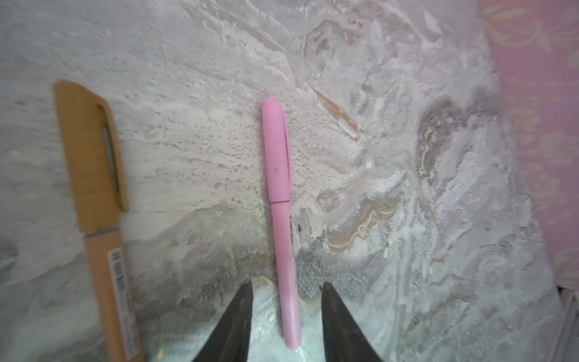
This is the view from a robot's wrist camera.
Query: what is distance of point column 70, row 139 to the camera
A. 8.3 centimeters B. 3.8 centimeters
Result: A.
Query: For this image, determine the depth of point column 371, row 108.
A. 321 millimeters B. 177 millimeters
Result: B.
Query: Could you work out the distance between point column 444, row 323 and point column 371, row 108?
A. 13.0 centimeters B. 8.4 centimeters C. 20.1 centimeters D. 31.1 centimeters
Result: C.
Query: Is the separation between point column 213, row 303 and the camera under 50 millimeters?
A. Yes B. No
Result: B.
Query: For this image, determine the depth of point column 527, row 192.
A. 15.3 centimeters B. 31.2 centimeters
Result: B.
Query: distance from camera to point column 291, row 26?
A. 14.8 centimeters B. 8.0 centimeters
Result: A.
